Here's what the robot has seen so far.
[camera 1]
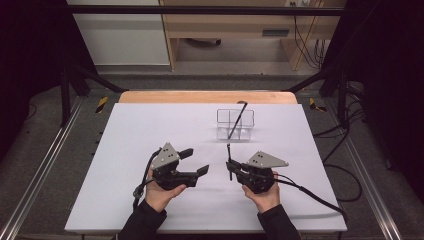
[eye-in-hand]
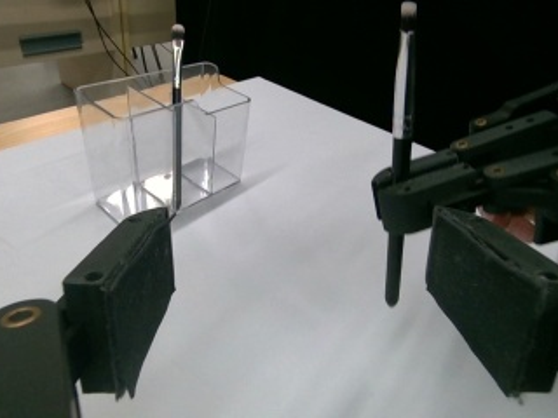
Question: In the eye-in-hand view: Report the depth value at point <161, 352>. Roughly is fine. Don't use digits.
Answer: twenty-two centimetres

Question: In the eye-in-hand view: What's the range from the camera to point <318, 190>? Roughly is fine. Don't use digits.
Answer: thirty-eight centimetres

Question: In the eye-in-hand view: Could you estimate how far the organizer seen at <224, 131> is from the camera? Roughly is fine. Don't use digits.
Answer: thirty-two centimetres

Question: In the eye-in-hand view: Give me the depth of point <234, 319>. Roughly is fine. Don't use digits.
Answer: twenty-five centimetres

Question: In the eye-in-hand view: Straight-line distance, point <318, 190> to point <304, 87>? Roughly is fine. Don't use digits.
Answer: ninety-five centimetres

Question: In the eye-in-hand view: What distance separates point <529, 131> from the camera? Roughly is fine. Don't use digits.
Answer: eighteen centimetres

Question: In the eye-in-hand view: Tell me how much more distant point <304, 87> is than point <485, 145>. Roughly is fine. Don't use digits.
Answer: one hundred seven centimetres

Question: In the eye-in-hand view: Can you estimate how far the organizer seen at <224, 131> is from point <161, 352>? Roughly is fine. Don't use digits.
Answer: eighteen centimetres

